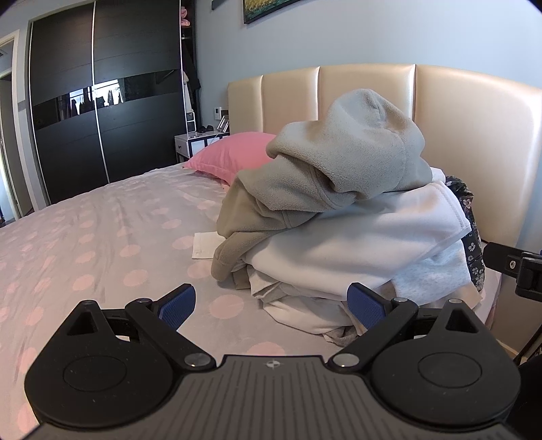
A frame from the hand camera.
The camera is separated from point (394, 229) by 0.35 m.
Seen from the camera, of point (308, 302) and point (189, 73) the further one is point (189, 73).
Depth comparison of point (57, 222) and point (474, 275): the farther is point (57, 222).
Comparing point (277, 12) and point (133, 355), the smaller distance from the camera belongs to point (133, 355).
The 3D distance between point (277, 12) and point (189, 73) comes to 1.38 m.
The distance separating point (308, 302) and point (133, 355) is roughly 0.40 m.
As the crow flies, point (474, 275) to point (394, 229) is 0.32 m.
